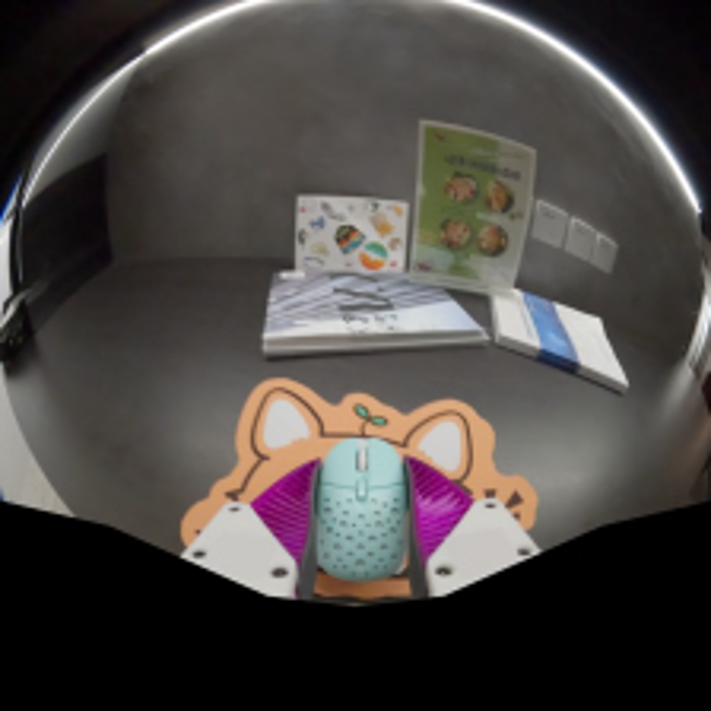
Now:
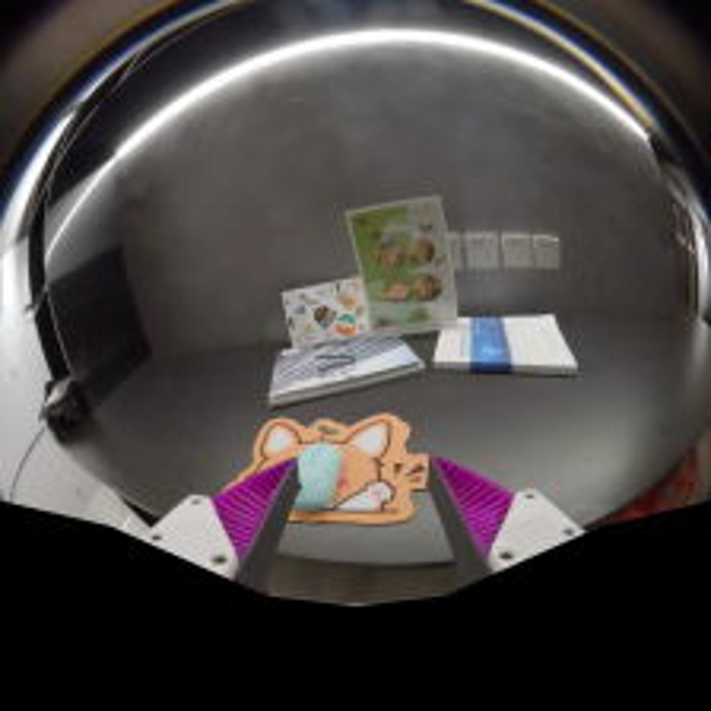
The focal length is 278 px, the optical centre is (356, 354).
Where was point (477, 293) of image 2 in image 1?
[532, 267]
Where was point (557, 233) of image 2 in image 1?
[616, 239]
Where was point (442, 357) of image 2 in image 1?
[508, 331]
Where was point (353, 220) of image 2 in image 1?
[429, 132]
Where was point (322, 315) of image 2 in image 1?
[345, 237]
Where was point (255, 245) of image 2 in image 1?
[277, 134]
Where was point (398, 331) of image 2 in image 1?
[440, 282]
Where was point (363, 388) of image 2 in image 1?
[409, 351]
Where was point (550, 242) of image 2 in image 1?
[610, 246]
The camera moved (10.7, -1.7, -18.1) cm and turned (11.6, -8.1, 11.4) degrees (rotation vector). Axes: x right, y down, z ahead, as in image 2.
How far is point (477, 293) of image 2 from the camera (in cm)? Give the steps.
In image 1: (532, 267)
Lens distortion: too large to triangulate
Depth by eye ≈ 66.6 cm
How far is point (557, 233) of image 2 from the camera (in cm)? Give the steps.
In image 1: (616, 239)
Lens distortion: too large to triangulate
Depth by eye ≈ 54.8 cm
